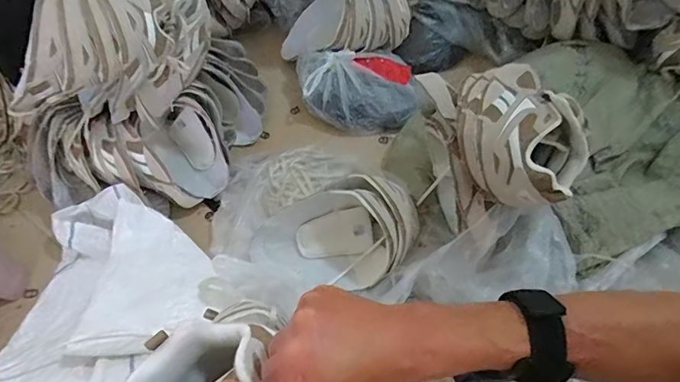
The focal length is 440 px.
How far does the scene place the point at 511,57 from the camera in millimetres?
1043

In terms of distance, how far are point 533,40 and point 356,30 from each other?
1.336 ft

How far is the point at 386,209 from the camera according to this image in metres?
0.71

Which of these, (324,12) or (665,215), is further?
(324,12)

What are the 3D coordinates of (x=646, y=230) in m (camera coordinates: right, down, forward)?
(0.479, 0.062, 0.685)

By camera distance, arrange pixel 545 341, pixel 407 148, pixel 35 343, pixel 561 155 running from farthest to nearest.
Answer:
pixel 407 148 → pixel 35 343 → pixel 561 155 → pixel 545 341

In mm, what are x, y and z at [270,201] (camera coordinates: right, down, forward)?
(-129, 19, 814)

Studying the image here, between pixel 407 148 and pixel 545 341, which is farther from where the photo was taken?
pixel 407 148

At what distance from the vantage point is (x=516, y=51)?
1035mm

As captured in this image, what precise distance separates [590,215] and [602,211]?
0.060ft

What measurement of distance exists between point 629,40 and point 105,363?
1.12 meters

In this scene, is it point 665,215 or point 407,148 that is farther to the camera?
point 407,148

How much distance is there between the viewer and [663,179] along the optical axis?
74.0 cm

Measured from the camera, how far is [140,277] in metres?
0.74

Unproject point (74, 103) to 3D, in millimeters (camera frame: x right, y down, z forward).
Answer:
(-509, -168, 839)

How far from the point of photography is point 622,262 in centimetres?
65.7

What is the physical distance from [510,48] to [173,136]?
79.9 centimetres

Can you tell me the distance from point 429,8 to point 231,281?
0.75m

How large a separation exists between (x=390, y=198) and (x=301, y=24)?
0.54 meters

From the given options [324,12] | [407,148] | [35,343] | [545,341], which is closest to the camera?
[545,341]

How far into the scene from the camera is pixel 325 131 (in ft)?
3.19

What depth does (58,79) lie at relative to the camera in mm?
666

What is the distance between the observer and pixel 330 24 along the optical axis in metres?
0.98
